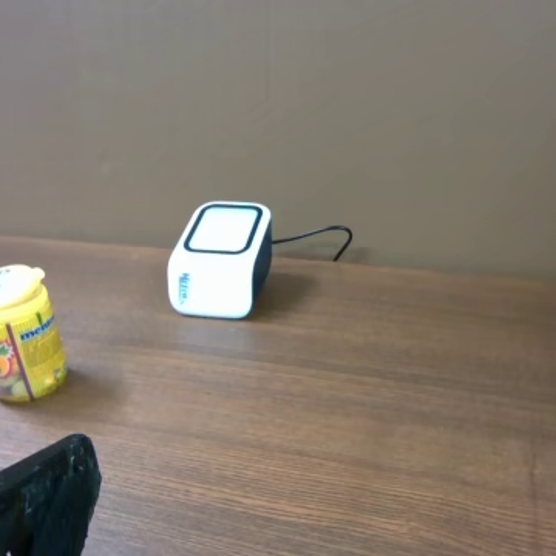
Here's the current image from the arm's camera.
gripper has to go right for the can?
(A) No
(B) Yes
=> (A)
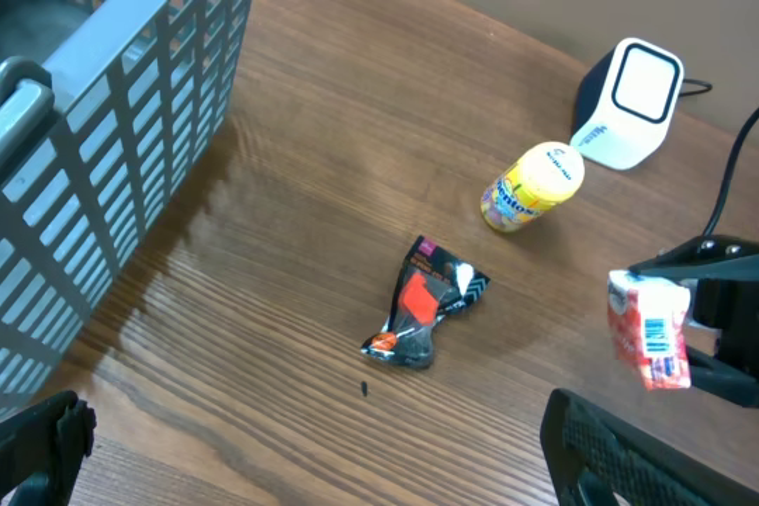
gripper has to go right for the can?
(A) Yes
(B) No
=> (A)
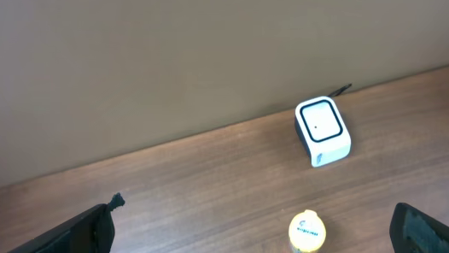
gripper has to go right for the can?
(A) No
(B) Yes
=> (B)
